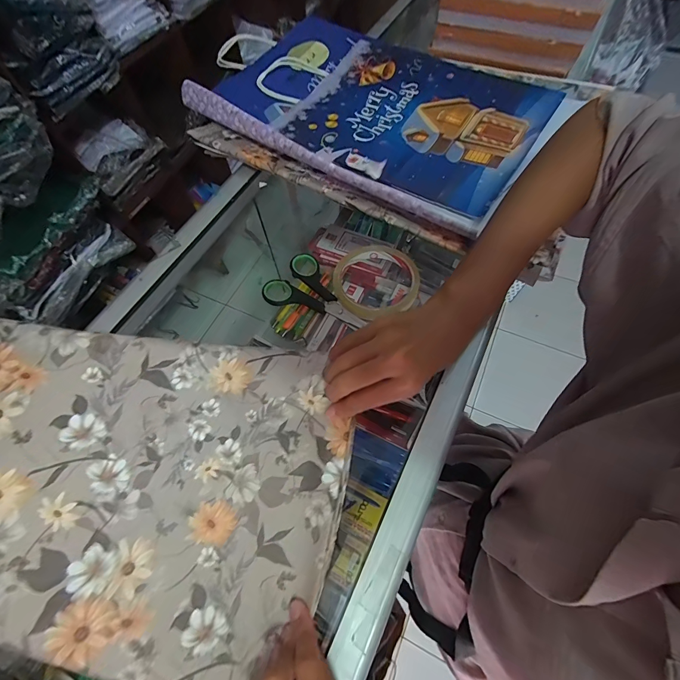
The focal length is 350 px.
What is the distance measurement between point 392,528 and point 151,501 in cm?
18.3

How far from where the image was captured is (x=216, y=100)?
47.0cm

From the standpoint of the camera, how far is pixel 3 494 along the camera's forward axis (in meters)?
0.226

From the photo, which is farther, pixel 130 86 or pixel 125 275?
pixel 125 275

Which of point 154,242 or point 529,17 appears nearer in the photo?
point 529,17

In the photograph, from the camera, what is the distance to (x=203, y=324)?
1.634m

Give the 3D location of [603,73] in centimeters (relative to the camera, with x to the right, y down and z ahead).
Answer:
(79.1, -80.2, 103.9)

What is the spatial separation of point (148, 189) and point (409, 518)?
1326 millimetres

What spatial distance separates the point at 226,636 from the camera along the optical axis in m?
0.231

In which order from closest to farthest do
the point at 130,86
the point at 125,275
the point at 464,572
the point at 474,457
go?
1. the point at 464,572
2. the point at 474,457
3. the point at 130,86
4. the point at 125,275

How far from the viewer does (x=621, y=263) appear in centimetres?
28.9

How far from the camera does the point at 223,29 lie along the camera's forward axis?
1.079 m

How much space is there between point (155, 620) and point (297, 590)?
0.303 ft

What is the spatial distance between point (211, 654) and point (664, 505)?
0.280 metres

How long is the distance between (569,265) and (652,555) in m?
0.385

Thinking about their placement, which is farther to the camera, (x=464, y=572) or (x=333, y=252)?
(x=333, y=252)

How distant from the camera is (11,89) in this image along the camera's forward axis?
70.0cm

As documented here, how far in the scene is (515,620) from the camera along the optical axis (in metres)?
0.239

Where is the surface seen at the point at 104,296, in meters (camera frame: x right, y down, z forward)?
(-0.816, -0.152, 1.196)

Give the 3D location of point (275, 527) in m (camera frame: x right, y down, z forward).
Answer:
(-0.049, 0.142, 0.262)

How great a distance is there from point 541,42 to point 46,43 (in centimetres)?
95.9

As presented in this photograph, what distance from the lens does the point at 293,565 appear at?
25.5 centimetres

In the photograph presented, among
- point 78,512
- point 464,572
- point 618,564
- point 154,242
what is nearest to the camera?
point 618,564
